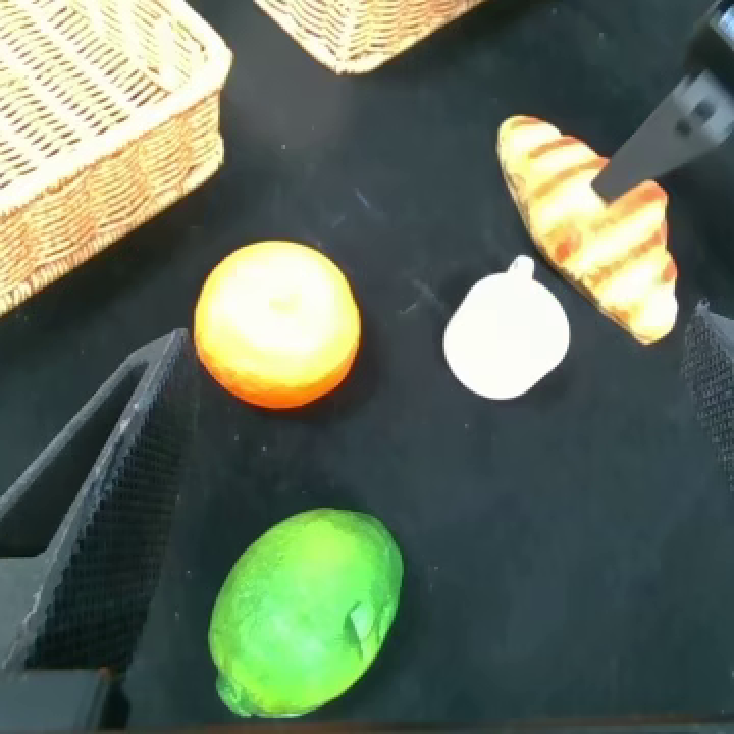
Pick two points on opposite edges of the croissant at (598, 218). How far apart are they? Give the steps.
Actual span ~ 13.8 cm
Opposite edges: (502, 129), (673, 288)
Apparent span = sqrt((673 - 502)**2 + (288 - 129)**2) = 233 px
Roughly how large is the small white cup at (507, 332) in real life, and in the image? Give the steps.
Actual span ~ 6.2 cm
Opposite edges: (450, 368), (558, 301)
Apparent span = sqrt((558 - 450)**2 + (368 - 301)**2) = 127 px
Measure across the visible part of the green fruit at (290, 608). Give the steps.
Actual span ~ 6.1 cm
Opposite edges: (227, 577), (377, 651)
Apparent span = sqrt((377 - 227)**2 + (651 - 577)**2) = 167 px
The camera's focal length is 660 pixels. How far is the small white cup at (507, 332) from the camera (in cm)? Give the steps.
Distance = focal length * actual span / apparent span = 660 * 6.2 / 127 = 32.2 cm
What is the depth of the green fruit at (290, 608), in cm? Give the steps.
Distance = focal length * actual span / apparent span = 660 * 6.1 / 167 = 24.1 cm
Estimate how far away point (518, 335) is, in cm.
31.4
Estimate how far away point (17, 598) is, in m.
0.070
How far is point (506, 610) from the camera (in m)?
0.296
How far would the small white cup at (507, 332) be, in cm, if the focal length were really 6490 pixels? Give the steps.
Distance = focal length * actual span / apparent span = 6490 * 6.2 / 127 = 316.8 cm
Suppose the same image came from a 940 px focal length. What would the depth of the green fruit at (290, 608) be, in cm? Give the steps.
Distance = focal length * actual span / apparent span = 940 * 6.1 / 167 = 34.3 cm
